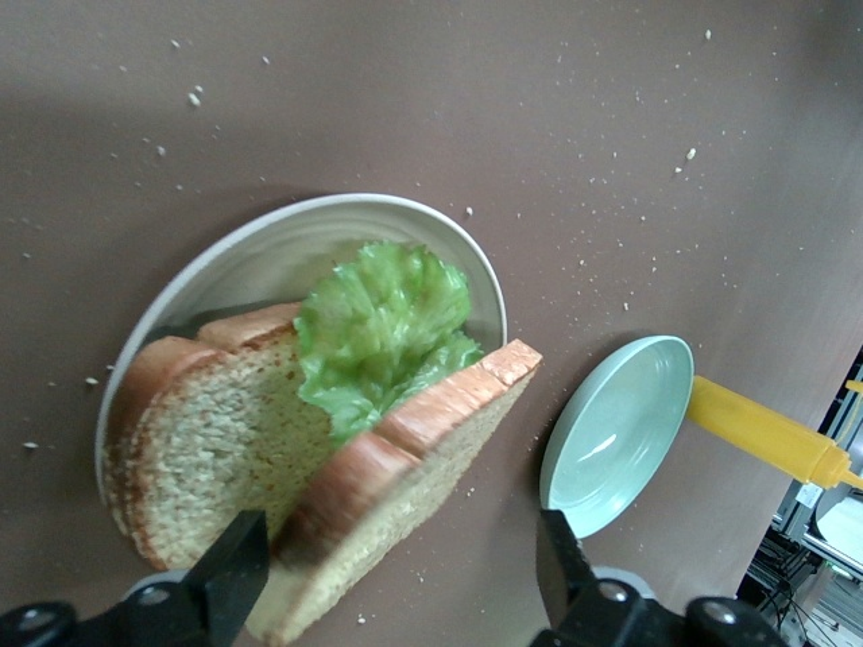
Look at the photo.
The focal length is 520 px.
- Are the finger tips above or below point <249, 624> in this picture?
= above
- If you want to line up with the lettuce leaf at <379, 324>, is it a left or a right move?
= left
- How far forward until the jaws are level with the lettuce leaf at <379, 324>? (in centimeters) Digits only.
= 7
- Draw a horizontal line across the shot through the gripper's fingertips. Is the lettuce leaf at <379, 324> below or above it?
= above
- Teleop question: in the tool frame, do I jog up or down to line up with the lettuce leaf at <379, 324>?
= up
